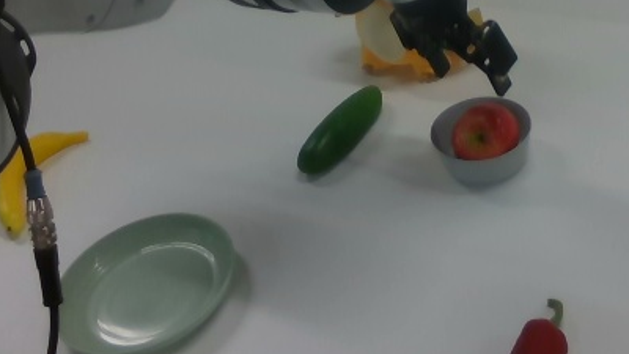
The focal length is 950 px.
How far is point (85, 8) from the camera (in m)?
0.64
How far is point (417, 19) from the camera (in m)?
0.97
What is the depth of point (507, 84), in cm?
103.4
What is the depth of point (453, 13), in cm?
97.9
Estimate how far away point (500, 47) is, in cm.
98.9
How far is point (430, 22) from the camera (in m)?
0.98
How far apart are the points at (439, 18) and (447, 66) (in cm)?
15.0
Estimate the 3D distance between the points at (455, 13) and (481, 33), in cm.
3.5
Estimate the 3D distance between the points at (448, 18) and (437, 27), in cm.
1.5
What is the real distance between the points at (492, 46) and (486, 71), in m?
0.04
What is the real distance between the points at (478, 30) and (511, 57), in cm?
5.0
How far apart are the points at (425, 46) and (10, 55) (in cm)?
55.5
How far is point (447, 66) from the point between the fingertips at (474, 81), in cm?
4.4
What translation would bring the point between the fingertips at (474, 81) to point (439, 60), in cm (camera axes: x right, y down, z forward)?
-3.8, -2.3, 1.7
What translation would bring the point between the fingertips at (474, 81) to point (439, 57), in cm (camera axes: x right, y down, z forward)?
-3.8, -2.7, 1.6
